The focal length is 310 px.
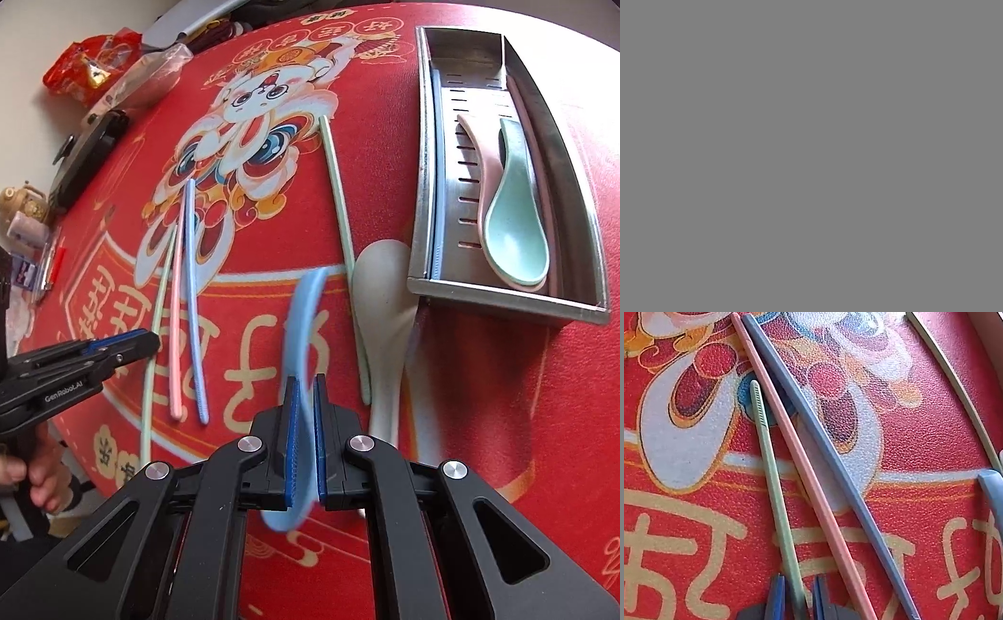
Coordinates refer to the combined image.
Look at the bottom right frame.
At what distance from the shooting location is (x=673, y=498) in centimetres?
12.6

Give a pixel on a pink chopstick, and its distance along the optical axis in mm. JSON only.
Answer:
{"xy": [793, 451], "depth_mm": 151}

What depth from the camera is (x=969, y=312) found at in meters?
0.28

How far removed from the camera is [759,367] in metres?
0.16

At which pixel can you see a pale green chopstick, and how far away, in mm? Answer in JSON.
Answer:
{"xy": [778, 491], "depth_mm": 139}

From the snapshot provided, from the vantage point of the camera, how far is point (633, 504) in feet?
0.39

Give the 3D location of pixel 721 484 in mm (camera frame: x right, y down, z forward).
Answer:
(-42, 8, 135)

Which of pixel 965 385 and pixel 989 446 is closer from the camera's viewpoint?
pixel 989 446

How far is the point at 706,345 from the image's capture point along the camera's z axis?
0.533ft

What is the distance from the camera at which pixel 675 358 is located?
6.03 inches

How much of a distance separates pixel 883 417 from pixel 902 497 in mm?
49

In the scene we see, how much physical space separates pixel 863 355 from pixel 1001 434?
0.13m

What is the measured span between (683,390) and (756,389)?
0.128ft

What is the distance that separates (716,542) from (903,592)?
0.09 m

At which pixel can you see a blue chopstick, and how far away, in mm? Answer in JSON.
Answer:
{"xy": [839, 466], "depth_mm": 155}

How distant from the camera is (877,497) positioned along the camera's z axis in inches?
6.13

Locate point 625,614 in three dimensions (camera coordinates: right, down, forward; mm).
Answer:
(-80, 61, 100)

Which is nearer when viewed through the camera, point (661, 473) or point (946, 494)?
point (661, 473)

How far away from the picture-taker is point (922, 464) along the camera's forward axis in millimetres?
173

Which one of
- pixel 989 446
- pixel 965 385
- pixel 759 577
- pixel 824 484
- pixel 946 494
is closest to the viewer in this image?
pixel 759 577
